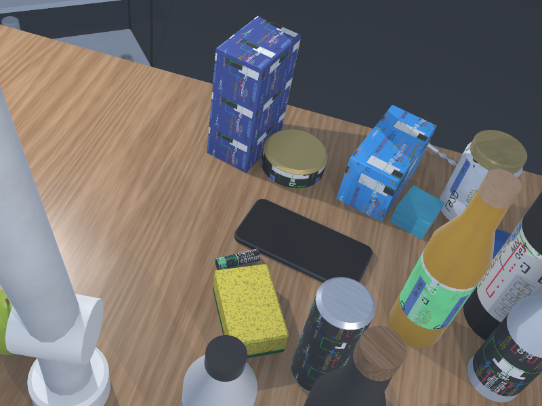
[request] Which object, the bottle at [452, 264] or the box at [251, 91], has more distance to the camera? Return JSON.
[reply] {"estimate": "box"}
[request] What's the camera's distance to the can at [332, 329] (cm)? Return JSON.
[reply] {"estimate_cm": 50.4}
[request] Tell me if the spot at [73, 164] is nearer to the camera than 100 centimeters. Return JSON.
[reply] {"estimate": true}
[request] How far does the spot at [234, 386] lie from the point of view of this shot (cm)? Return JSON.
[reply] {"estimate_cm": 43.3}
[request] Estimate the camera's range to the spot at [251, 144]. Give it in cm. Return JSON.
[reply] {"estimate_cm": 75.1}
